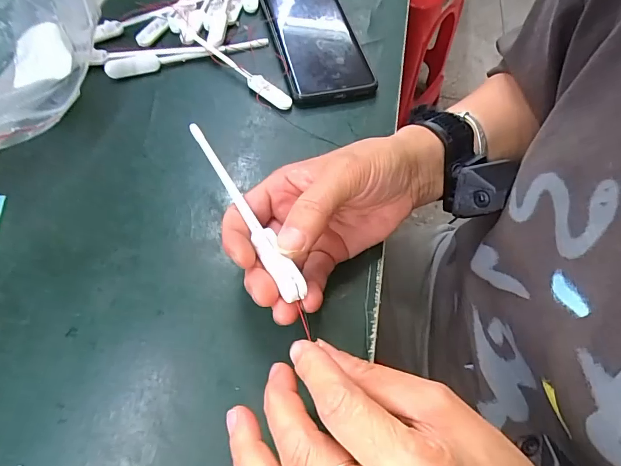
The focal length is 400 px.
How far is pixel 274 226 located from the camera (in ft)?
0.832

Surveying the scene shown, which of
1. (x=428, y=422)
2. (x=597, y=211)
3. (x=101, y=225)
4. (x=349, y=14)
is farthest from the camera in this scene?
(x=349, y=14)

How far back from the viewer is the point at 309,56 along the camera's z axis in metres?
0.360

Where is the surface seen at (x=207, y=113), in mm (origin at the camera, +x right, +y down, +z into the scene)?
(-87, -101, 340)

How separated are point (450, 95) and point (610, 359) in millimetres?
1326

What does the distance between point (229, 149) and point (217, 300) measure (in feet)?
0.410

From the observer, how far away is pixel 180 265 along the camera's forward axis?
27.4cm

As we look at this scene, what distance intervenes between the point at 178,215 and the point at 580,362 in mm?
267

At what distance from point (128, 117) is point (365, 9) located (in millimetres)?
257

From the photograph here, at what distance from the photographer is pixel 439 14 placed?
3.351ft

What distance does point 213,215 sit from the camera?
0.292m

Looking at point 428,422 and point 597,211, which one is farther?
point 597,211

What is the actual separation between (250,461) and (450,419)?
85mm

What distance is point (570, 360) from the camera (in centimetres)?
22.9

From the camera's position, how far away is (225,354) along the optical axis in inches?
9.80

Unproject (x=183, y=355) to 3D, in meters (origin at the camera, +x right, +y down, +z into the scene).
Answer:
(-0.077, 0.075, 0.246)

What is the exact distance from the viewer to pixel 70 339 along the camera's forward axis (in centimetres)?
24.7

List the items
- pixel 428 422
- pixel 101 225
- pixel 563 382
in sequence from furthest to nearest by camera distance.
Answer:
pixel 101 225 → pixel 563 382 → pixel 428 422

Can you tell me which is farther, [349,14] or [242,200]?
[349,14]

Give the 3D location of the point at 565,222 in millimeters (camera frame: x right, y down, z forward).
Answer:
(143, -6, 227)

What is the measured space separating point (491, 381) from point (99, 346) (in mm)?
272

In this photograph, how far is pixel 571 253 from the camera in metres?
0.225
